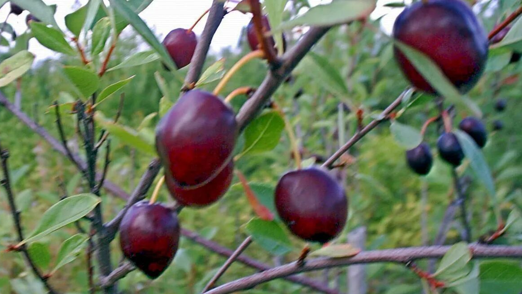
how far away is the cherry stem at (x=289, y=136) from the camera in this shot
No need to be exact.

0.18 m

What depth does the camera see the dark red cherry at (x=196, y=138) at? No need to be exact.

0.15 m

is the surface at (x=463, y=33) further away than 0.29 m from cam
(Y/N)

N

